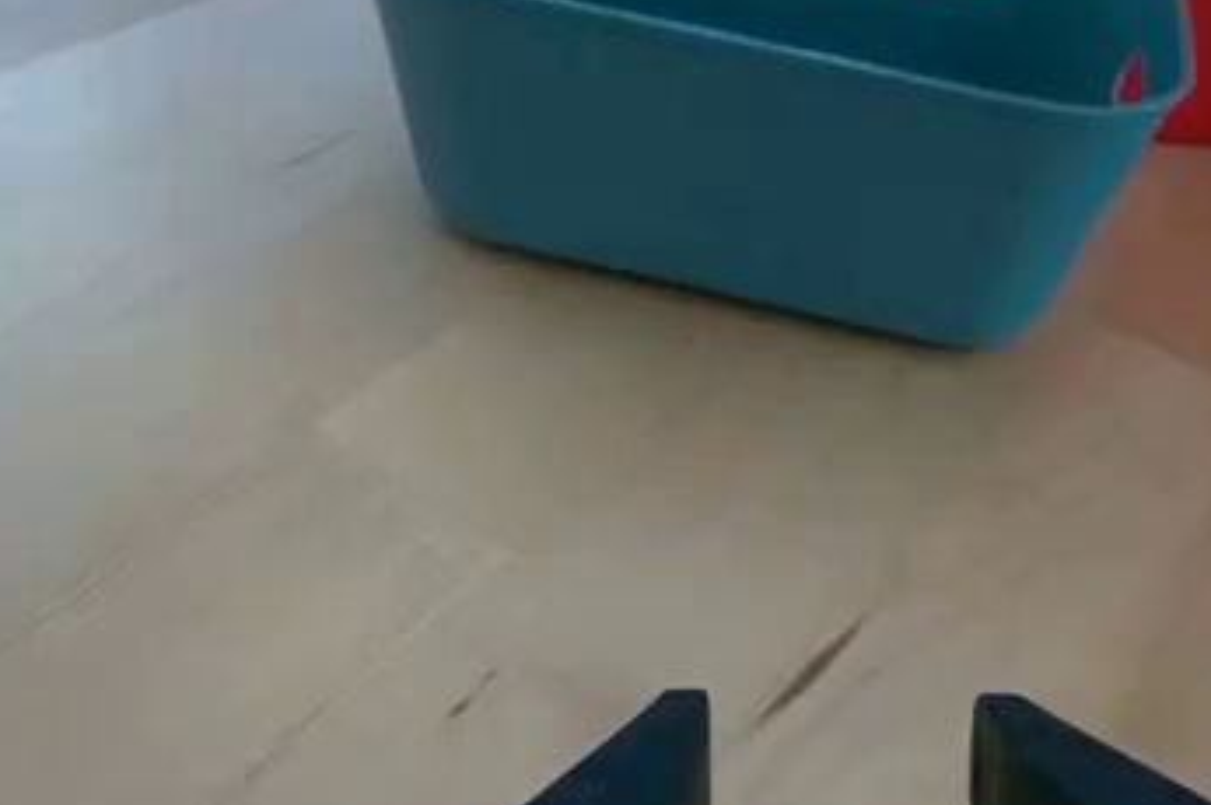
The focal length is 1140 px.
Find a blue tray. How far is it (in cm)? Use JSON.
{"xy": [750, 120], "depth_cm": 20.0}
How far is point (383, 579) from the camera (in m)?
0.181
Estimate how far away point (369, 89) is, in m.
0.278
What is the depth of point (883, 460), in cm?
21.3
